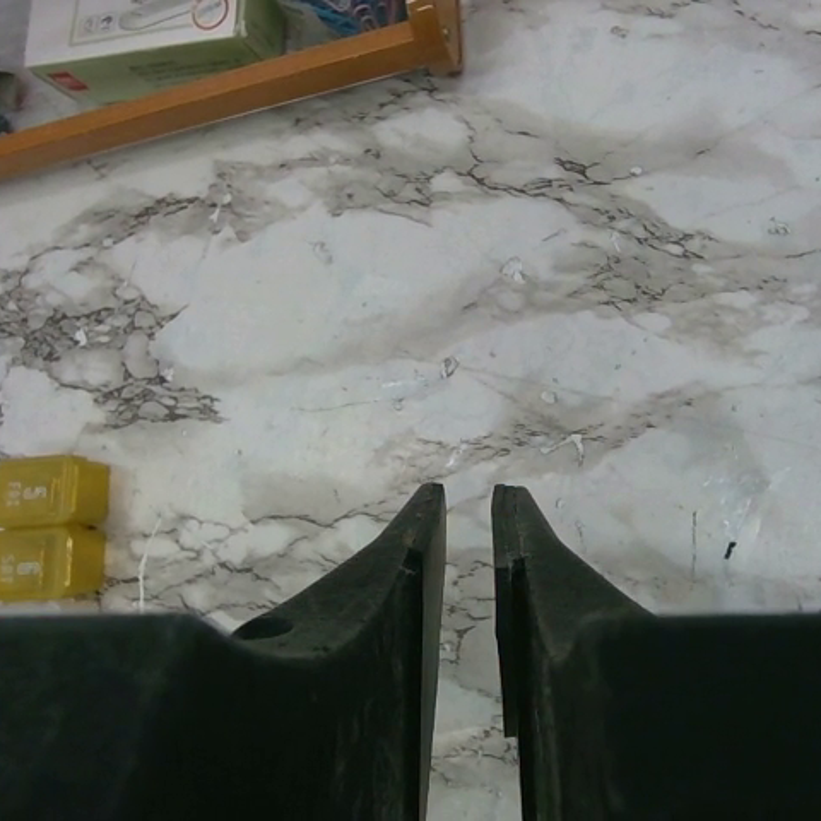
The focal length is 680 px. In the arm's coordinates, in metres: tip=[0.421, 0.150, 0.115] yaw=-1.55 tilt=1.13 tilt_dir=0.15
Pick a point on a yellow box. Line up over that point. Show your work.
Yellow box: pixel (36, 491)
Going straight down, the gripper lands at: (552, 525)
Gap right in the image: about -0.208 m
Gap up in the image: about 0.016 m
Image right, in the arm's axes = (cos(yaw), sin(yaw)) = (cos(-1.55), sin(-1.55)) = (0.021, -1.000)
Image up, in the arm's axes = (-sin(yaw), cos(yaw)) = (1.000, 0.021)
Move = gap right * image right + gap up * image up = -0.208 * (0.021, -1.000) + 0.016 * (1.000, 0.021) = (0.012, 0.208) m
Goal = tip + move = (0.421, 0.150) + (0.012, 0.208) = (0.433, 0.358) m
Distance to move = sqrt(0.012^2 + 0.208^2) = 0.208 m
Already lined up (within 0.02 m)? 0.208 >= 0.02, so no
